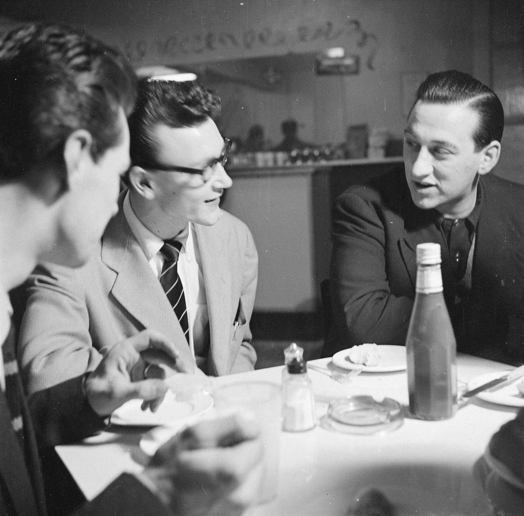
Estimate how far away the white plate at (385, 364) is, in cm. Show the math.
Edge pixels: (331, 359), (406, 359)
Real size ≈ 17.5 cm
Size in the image = 406 − 331 = 75 px
Focal length ≈ 510 px
Distance from the camera = focal length × real size ÷ size in the image = 510 × 17.5 ÷ 75 = 119.0 cm
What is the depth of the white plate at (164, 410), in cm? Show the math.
Edge pixels: (111, 423), (211, 396)
Real size ≈ 19.2 cm
Size in the image = √((211 − 111)² + (423 − 396)²) = 104 px
Distance from the camera = focal length × real size ÷ size in the image = 510 × 19.2 ÷ 104 = 94.2 cm
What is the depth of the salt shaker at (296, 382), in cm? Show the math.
Edge pixels: (295, 343), (298, 432)
Real size ≈ 15.8 cm
Size in the image = √((298 − 295)² + (432 − 343)²) = 89 px
Distance from the camera = focal length × real size ÷ size in the image = 510 × 15.8 ÷ 89 = 90.5 cm
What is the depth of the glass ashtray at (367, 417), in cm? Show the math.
Edge pixels: (320, 420), (403, 419)
Real size ≈ 15.2 cm
Size in the image = √((403 − 320)² + (420 − 419)²) = 83 px
Distance from the camera = focal length × real size ÷ size in the image = 510 × 15.2 ÷ 83 = 93.4 cm
